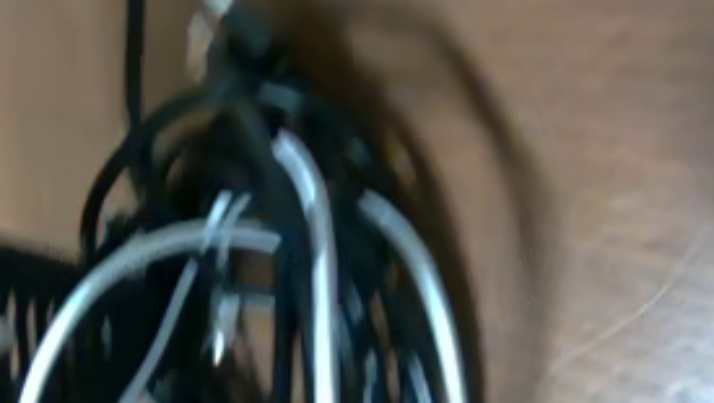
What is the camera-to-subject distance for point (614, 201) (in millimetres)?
141

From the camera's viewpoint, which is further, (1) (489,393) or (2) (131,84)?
(2) (131,84)

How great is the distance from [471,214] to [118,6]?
15.7cm

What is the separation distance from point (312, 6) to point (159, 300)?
0.08m

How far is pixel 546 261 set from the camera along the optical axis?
152 millimetres

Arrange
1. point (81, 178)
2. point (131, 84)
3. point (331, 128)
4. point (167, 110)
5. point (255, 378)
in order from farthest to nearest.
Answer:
1. point (81, 178)
2. point (131, 84)
3. point (255, 378)
4. point (167, 110)
5. point (331, 128)

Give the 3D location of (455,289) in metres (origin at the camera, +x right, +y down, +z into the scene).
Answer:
(0.020, 0.018, 0.169)

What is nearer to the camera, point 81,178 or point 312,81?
point 312,81

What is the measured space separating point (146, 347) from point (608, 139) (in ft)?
0.41

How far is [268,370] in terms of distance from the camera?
22.0 centimetres

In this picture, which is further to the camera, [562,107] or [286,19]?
[286,19]

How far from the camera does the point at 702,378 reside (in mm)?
131

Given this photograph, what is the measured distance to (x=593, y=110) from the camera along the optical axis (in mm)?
143

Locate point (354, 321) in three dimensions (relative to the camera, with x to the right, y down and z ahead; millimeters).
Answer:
(0, 22, 156)

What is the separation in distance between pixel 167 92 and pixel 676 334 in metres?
0.17

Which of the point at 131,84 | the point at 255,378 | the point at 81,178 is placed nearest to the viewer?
the point at 255,378

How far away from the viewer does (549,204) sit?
0.15m

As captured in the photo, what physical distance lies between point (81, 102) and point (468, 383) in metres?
0.19

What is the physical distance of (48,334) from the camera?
0.584 ft

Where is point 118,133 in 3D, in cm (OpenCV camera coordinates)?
(-7.8, -2.2, 27.8)

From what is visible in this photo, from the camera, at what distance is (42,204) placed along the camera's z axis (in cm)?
33.3

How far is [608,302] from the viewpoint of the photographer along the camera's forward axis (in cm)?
14.3

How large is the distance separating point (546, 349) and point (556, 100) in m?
0.04
